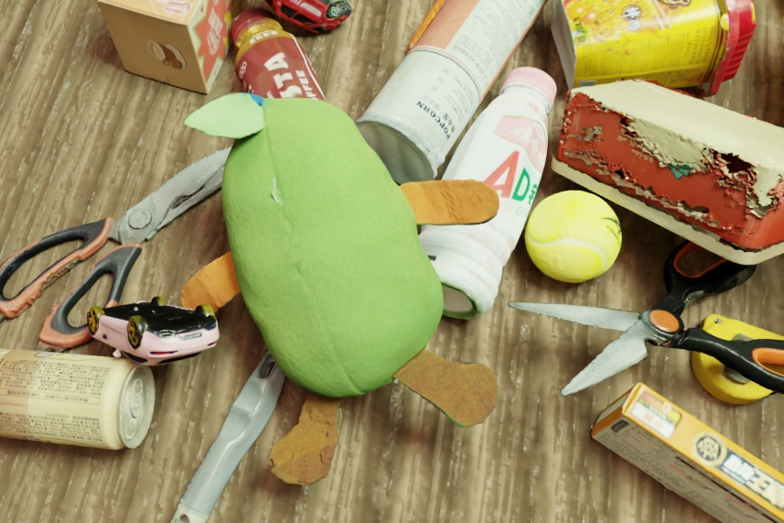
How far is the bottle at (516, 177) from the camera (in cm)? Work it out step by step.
Edge pixels: (540, 70), (443, 315)
Physical size ~ 19.1 cm
Apparent size = sqrt((540 - 443)**2 + (315 - 70)**2) = 264 px
Focal length ~ 840 px
Distance = focal length * physical size / apparent size = 840 * 19.1 / 264 = 60.8 cm
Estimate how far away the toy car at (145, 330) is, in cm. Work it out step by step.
Edge pixels: (91, 336), (216, 316)
Physical size ~ 8.3 cm
Apparent size = sqrt((216 - 91)**2 + (336 - 316)**2) = 127 px
Distance = focal length * physical size / apparent size = 840 * 8.3 / 127 = 54.9 cm
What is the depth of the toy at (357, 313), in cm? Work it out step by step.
Edge pixels: (308, 98), (308, 484)
Physical size ~ 24.4 cm
Apparent size = 484 - 98 = 386 px
Distance = focal length * physical size / apparent size = 840 * 24.4 / 386 = 53.1 cm
